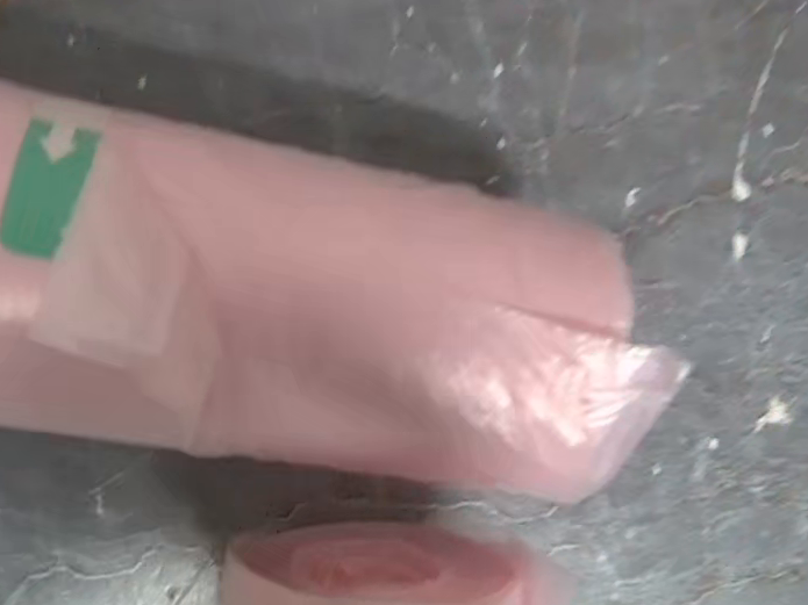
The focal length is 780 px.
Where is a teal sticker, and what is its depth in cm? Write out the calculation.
Position in the image: (51, 171)
Edges: (20, 255), (68, 125)
Span in pixels = √((68 − 20)² + (255 − 125)²) = 139 px
True span ≈ 1.9 cm
Distance = focal length × true span ÷ span in pixels = 780 × 1.9 ÷ 139 = 10.7 cm
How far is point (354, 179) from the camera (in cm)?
12.3
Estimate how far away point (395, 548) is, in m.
0.146
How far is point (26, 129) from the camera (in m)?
0.112
